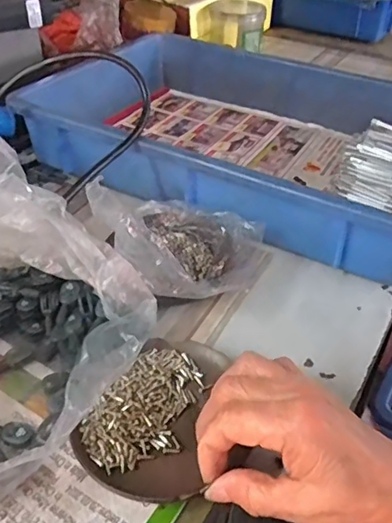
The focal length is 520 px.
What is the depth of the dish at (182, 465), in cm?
32.7
